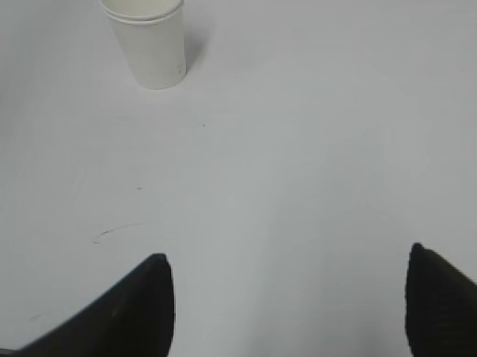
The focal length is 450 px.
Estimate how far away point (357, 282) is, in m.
0.341
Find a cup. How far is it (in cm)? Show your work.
Location: (146, 32)
Endpoints: (116, 35), (183, 33)
Size in the image = √((183 - 116)² + (35 - 33)²) = 67 px
True size ≈ 6.0 cm
Depth = focal length × true size / size in the image = 450 × 6.0 / 67 = 40.3 cm
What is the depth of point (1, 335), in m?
0.305
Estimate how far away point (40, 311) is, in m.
0.316
